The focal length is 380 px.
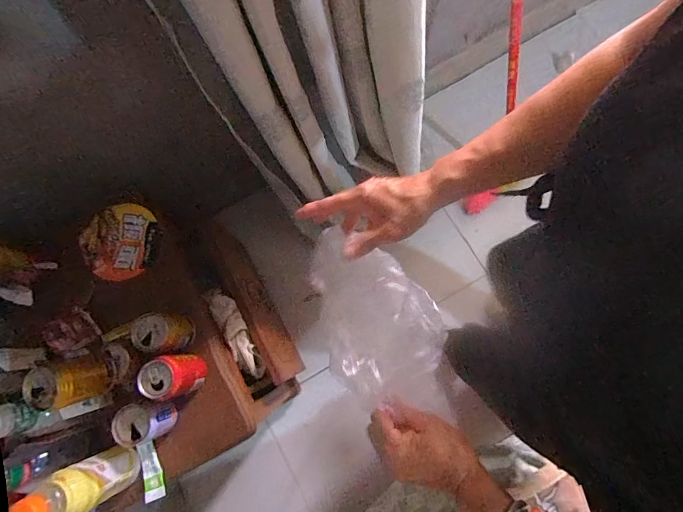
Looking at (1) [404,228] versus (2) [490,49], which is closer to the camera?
(1) [404,228]

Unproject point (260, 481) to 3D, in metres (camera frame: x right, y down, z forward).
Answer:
(-0.249, 0.695, 1.170)

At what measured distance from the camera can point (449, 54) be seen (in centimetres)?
121.2

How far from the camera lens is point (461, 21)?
107.9 cm

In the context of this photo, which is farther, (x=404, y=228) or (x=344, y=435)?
(x=344, y=435)

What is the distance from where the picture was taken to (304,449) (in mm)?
1229

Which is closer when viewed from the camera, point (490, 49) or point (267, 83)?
point (267, 83)

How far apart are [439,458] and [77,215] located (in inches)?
30.43

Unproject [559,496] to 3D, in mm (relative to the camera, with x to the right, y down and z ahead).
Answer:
(363, 399, 633)

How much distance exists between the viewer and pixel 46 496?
48.8 cm

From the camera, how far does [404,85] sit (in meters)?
0.612

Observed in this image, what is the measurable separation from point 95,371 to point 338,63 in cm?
63.7

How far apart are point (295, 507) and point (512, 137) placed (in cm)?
121.3

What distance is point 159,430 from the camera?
60.0cm

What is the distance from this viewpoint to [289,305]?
1180mm

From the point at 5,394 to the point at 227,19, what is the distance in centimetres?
64.1

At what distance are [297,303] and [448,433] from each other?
2.822ft

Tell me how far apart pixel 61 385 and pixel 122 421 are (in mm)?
112

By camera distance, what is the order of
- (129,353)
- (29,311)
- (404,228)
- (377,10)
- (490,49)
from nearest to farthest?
(404,228), (377,10), (129,353), (29,311), (490,49)

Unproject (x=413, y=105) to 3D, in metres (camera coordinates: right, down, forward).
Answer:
(0.123, -0.257, 0.648)

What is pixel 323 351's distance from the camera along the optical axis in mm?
1201

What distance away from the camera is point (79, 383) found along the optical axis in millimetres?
531

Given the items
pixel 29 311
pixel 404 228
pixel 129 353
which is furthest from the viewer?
pixel 29 311
